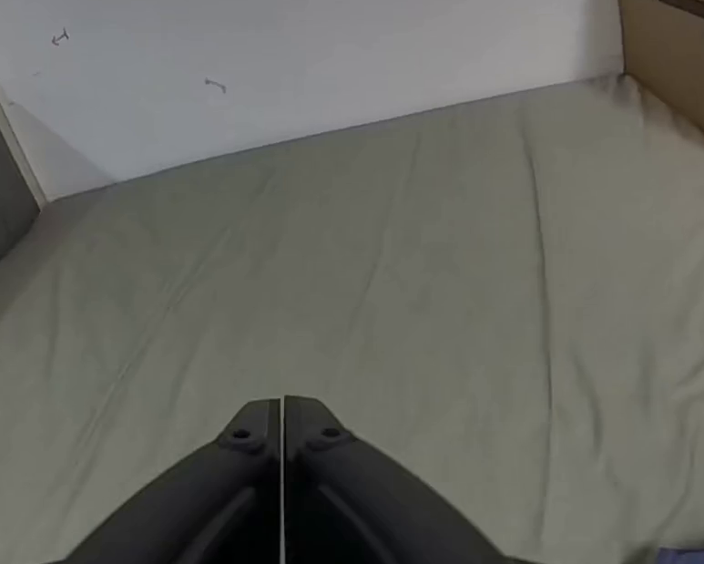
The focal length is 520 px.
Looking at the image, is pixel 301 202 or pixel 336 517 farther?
pixel 301 202

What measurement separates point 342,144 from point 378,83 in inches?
6.55

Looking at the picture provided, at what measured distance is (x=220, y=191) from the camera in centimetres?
98.6

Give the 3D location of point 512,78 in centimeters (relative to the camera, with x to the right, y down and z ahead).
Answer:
(36.4, -43.0, 104.9)

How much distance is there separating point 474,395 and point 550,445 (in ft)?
0.300

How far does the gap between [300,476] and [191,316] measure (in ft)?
2.060

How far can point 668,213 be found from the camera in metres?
0.619

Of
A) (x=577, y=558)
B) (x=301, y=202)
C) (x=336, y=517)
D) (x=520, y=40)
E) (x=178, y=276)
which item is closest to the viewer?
(x=336, y=517)

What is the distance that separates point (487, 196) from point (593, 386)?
37.3cm

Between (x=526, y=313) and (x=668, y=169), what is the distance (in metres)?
0.374

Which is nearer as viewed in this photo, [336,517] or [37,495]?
[336,517]

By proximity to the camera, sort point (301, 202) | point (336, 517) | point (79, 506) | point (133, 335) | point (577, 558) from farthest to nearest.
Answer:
1. point (301, 202)
2. point (133, 335)
3. point (79, 506)
4. point (577, 558)
5. point (336, 517)

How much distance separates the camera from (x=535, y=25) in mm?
975

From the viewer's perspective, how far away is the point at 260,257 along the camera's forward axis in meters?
0.764

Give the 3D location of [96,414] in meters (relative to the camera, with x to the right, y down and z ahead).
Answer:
(-0.297, 0.169, 0.561)

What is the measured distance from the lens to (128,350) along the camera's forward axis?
0.650 m

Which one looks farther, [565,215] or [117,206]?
[117,206]

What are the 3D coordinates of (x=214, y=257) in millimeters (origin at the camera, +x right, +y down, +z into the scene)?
(-215, -36, 793)

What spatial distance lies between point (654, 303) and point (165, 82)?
104.4 cm

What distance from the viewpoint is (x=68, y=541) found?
0.423 metres

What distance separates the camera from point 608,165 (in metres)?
0.743

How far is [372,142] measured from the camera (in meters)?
1.010

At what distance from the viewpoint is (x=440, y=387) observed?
50.8cm
